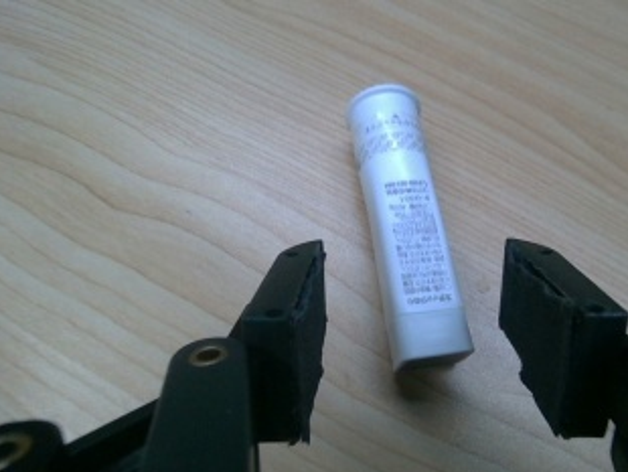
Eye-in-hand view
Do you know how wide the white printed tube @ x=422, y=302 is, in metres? About 0.021 metres.
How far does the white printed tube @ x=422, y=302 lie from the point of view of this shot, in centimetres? 11.7 centimetres, roughly.
